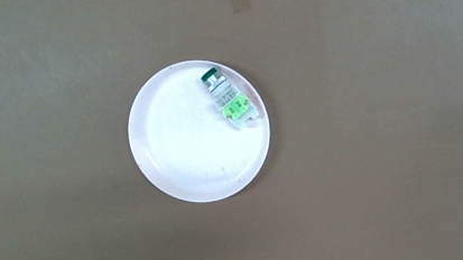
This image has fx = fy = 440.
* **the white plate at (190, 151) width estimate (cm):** 18
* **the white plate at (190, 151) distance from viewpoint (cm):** 58
